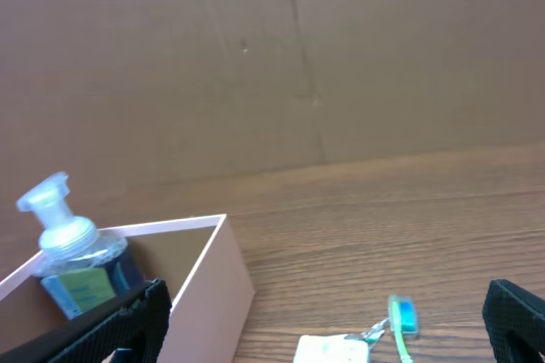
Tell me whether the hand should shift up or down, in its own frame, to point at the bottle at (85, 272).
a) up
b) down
b
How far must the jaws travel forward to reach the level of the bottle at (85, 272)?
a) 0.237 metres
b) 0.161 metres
b
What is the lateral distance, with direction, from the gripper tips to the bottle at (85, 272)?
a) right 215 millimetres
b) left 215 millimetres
b
